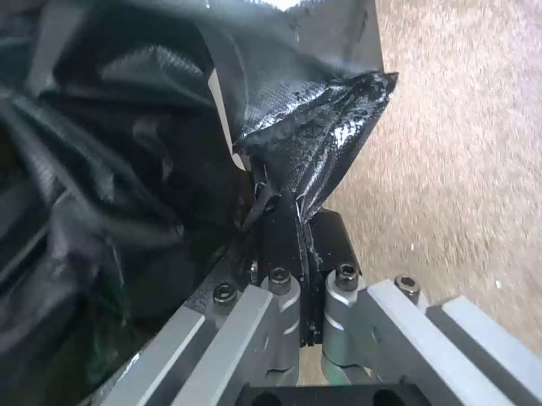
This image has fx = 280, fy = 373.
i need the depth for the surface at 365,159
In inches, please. 13.5 inches
